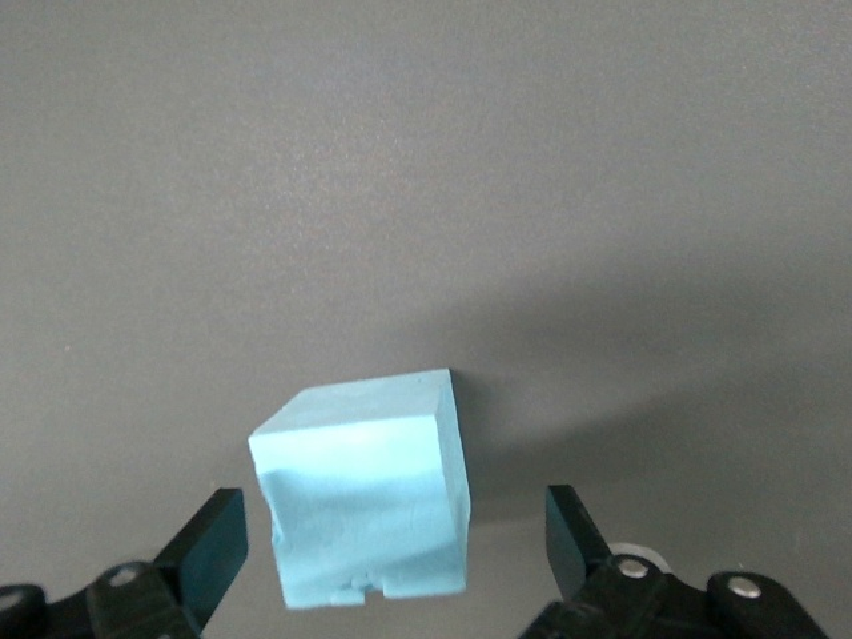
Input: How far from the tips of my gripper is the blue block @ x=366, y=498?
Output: Approximately 0.022 m.
